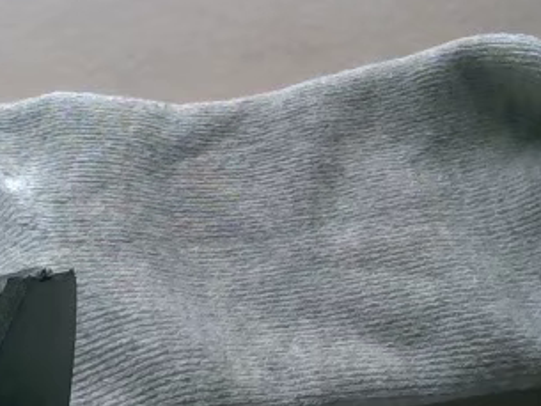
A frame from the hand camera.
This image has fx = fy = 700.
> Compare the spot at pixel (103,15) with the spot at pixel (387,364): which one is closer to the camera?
The spot at pixel (387,364) is closest.
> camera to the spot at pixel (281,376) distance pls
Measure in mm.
The spot at pixel (281,376) sits about 126 mm away.
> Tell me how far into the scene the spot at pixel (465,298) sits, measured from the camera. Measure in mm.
Approximately 139 mm.
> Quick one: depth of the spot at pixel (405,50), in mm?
About 180 mm from the camera.
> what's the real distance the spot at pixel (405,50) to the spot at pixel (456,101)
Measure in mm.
24 mm
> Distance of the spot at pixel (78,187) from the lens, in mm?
Close to 145 mm.
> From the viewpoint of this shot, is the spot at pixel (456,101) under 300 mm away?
yes
